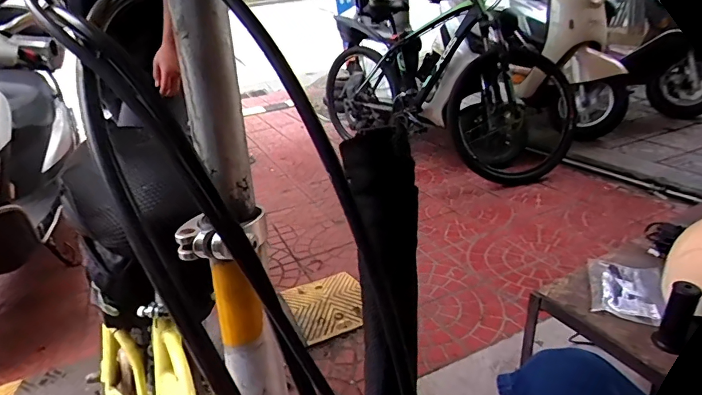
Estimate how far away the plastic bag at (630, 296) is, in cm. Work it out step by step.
Opposite edges: (590, 304), (665, 304)
Physical size ~ 13.7 cm
Size in the image = 665 - 590 = 75 px
Focal length ~ 440 px
Distance = focal length * physical size / size in the image = 440 * 13.7 / 75 = 80.4 cm
